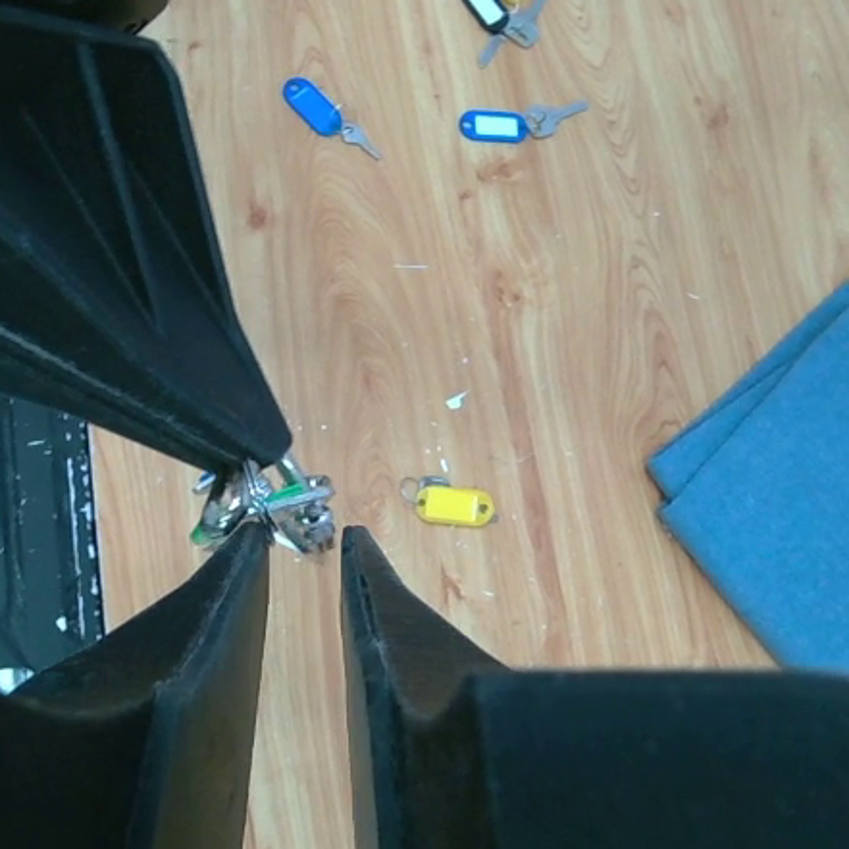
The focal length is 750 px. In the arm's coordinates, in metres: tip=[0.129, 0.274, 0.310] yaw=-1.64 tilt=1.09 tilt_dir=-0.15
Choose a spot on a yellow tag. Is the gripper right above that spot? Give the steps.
Yellow tag: at (441, 503)
Where the gripper would land: (302, 543)
Offset right in the picture ≈ 0.118 m
Offset up in the picture ≈ 0.051 m
Picture right, in the arm's axes = (cos(yaw), sin(yaw)) = (cos(-1.64), sin(-1.64)) = (-0.069, -0.998)
Picture up, in the arm's axes = (-sin(yaw), cos(yaw)) = (0.998, -0.069)
Move = offset right · picture right + offset up · picture up = 0.118 · (-0.069, -0.998) + 0.051 · (0.998, -0.069) = (0.043, -0.121) m
Goal = tip + move = (0.129, 0.274) + (0.043, -0.121) = (0.172, 0.153) m
Length of the move = √(0.043² + (-0.121)²) = 0.128 m
Lined up (within 0.02 m)? 0.128 ≥ 0.02, so no
